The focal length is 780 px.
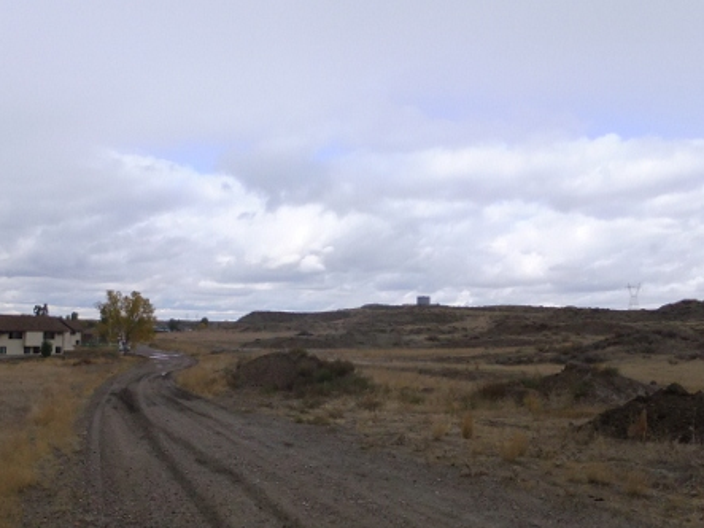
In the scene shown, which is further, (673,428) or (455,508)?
(673,428)

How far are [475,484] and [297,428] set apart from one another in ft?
33.0

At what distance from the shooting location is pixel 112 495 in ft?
41.3

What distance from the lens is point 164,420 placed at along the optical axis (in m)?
24.9

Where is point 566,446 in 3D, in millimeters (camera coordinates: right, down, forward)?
(4754, 4049, 17247)

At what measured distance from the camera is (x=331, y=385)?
34620 mm

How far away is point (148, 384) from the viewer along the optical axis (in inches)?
1757

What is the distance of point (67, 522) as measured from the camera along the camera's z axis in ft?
34.9

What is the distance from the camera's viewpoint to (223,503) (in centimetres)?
1154

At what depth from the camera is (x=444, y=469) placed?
48.2 ft

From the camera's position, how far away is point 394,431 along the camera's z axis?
20.7 meters

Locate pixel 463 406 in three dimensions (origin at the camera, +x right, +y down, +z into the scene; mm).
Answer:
(3780, 4861, 26396)

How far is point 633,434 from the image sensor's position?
57.6 feet

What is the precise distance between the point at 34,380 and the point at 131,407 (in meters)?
21.4

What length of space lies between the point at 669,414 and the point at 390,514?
10317 millimetres

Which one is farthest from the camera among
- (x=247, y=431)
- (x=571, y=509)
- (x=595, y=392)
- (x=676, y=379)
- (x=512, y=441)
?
(x=676, y=379)

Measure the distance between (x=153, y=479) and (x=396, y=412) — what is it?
41.3 ft

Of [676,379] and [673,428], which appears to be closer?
[673,428]

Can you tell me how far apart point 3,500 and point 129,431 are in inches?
429

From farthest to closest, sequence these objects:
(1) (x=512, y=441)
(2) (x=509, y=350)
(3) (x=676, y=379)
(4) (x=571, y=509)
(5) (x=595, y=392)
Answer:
(2) (x=509, y=350) > (3) (x=676, y=379) > (5) (x=595, y=392) > (1) (x=512, y=441) > (4) (x=571, y=509)

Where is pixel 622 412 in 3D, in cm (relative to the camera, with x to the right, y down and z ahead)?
(657, 363, 1900)

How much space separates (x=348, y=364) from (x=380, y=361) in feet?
78.8

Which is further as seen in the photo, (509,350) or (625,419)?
(509,350)
